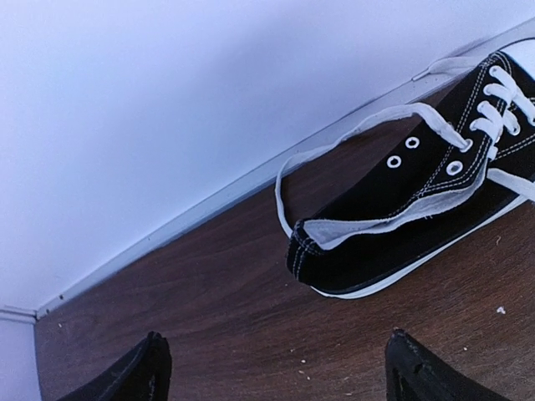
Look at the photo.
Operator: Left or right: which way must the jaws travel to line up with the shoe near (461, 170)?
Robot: Right
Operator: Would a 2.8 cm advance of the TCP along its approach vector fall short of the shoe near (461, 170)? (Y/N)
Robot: Y
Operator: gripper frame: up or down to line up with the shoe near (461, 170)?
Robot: Up
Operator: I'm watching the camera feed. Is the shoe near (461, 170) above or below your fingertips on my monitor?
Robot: Above
